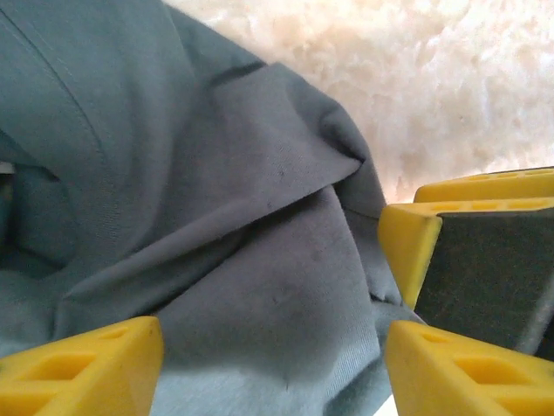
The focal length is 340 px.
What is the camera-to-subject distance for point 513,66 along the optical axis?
1.098ft

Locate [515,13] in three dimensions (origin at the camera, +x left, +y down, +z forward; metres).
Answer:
(-0.233, -0.189, 0.337)

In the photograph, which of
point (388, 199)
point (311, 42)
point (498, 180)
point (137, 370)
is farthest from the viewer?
point (388, 199)

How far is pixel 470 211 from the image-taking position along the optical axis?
0.350ft

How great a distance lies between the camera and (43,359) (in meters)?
0.07

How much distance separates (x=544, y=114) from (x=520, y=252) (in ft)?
1.16

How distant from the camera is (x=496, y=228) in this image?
9.7cm

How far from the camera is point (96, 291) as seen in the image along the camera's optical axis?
0.431ft

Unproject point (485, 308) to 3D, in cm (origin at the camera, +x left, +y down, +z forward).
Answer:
(-6.2, 3.0, 10.2)

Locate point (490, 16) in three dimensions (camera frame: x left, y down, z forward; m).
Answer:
(-0.199, -0.178, 0.320)

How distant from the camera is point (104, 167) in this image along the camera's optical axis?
5.41 inches

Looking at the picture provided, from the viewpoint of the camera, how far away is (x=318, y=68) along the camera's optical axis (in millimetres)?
234

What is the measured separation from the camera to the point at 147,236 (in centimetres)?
14.6

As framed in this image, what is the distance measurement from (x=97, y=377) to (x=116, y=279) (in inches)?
3.00

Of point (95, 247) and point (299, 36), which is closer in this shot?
point (95, 247)

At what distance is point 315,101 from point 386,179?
4.40 inches

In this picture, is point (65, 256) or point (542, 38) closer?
point (65, 256)

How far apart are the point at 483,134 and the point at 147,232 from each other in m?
0.30

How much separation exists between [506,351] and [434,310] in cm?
4.2

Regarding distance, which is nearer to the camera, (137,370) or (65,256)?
(137,370)

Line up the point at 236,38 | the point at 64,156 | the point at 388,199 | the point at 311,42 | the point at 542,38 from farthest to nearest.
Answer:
the point at 542,38 → the point at 388,199 → the point at 311,42 → the point at 236,38 → the point at 64,156

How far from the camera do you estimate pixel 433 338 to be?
8.0cm

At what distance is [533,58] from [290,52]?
28.5 cm
